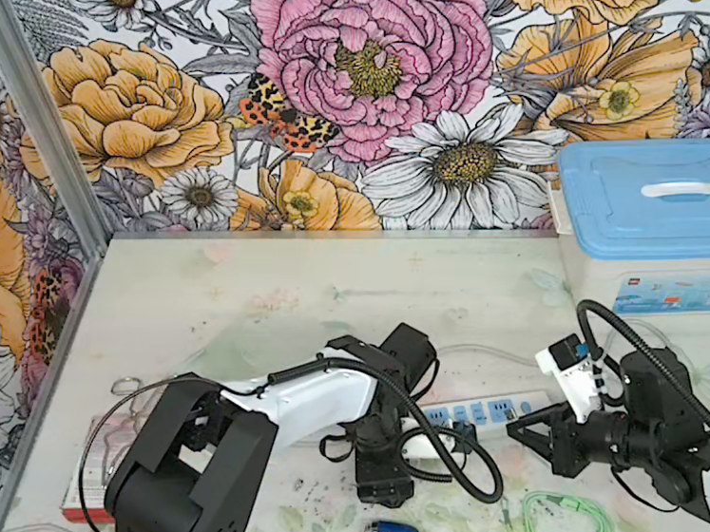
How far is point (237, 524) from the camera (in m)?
0.544
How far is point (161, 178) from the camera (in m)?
1.187
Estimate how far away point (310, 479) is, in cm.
94.8
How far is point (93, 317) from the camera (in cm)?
113.3
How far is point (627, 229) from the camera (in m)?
1.004
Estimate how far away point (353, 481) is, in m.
0.947
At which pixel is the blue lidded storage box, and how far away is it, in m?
(644, 226), 1.016 m
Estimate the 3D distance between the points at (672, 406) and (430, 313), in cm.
49.5
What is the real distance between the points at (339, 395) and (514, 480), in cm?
37.3
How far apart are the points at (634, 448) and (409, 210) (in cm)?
63.6
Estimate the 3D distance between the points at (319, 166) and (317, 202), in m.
0.081
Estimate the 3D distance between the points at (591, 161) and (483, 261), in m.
0.245
